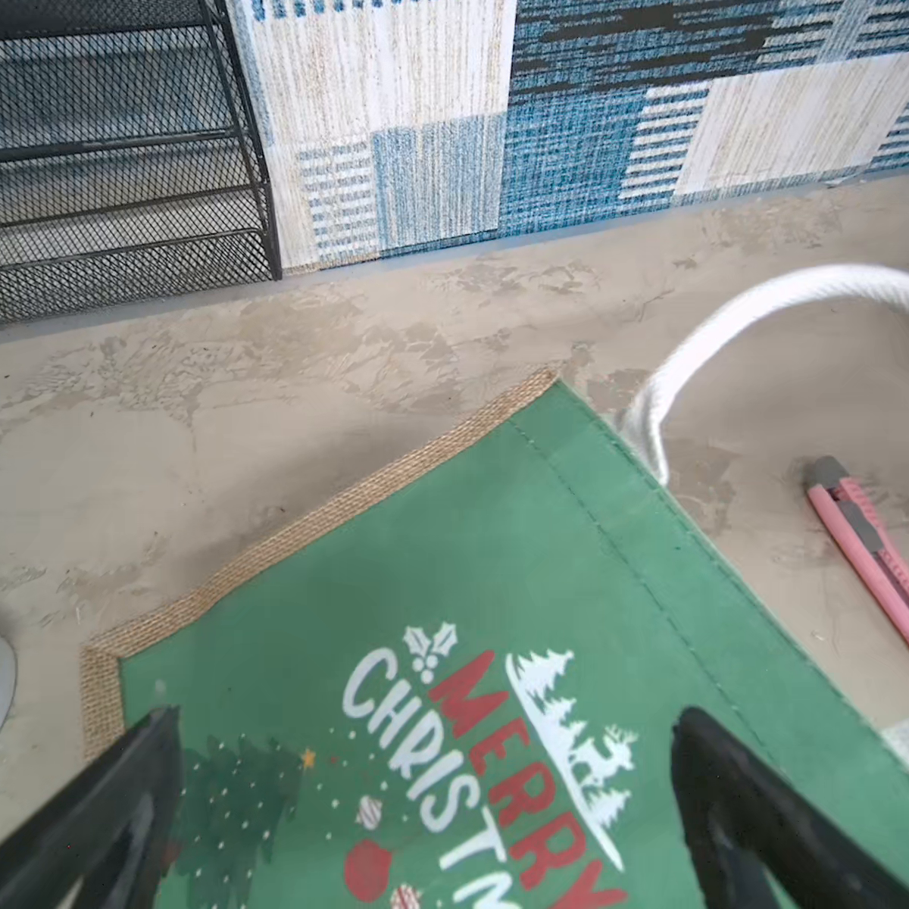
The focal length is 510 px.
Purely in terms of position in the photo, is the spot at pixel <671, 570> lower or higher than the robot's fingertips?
The spot at pixel <671, 570> is higher in the photo.

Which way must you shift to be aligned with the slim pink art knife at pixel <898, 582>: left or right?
My answer: right.

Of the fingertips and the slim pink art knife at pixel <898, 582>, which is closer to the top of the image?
The slim pink art knife at pixel <898, 582> is nearer the top of the image than the fingertips.

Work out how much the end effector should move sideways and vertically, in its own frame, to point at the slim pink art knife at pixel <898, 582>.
The gripper should go 29.8 centimeters to the right and 13.1 centimeters down.

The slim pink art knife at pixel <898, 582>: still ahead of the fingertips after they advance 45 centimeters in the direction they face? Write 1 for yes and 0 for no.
0

